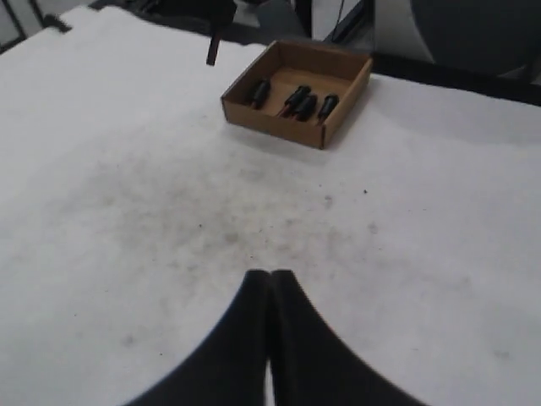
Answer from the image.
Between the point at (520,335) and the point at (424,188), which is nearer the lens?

the point at (520,335)

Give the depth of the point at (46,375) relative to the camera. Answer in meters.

0.383 meters

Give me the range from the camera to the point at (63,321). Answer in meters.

0.419 meters

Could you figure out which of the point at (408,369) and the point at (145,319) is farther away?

the point at (145,319)

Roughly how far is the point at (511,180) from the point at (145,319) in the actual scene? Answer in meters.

0.430 meters

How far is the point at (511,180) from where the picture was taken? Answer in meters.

0.483 meters

